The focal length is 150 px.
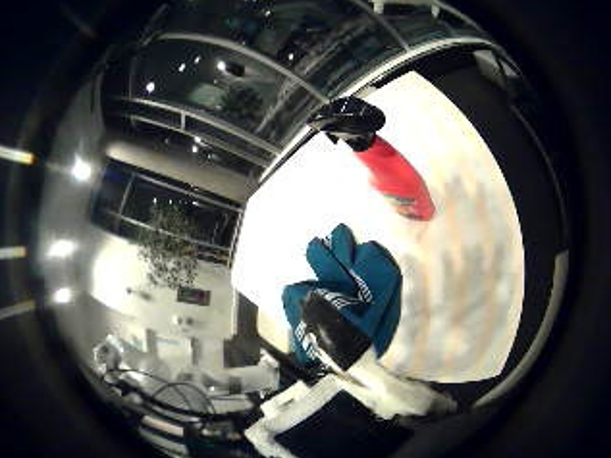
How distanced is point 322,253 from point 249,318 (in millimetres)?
2763

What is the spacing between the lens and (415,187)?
161 mm

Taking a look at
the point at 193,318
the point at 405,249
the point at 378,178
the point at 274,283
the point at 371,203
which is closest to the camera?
the point at 378,178

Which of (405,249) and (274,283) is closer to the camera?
(405,249)

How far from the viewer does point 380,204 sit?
34.5cm

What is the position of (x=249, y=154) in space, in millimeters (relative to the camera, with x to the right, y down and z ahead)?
(-1084, -1439, 2529)

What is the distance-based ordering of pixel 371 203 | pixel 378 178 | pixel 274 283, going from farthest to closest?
pixel 274 283 > pixel 371 203 > pixel 378 178

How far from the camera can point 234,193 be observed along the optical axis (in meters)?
2.79

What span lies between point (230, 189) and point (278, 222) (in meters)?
2.48

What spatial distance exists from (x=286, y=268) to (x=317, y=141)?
0.68 meters

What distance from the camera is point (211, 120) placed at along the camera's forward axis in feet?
5.24

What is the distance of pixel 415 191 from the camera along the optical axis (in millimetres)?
167

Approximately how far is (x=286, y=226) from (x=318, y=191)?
24.0cm

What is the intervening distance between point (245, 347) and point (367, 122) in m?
3.37

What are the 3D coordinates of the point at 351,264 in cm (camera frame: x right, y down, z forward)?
(8.8, 6.9, 26.9)

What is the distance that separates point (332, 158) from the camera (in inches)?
22.20

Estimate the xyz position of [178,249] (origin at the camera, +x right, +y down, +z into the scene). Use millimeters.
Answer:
(-1962, 324, 1780)

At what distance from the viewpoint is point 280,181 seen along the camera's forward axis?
3.180 feet

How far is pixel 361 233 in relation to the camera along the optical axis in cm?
37.1

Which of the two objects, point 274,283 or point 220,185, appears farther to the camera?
point 220,185

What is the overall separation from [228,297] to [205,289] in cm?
55.2

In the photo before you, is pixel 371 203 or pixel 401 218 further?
pixel 371 203

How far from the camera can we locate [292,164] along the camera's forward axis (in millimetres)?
901
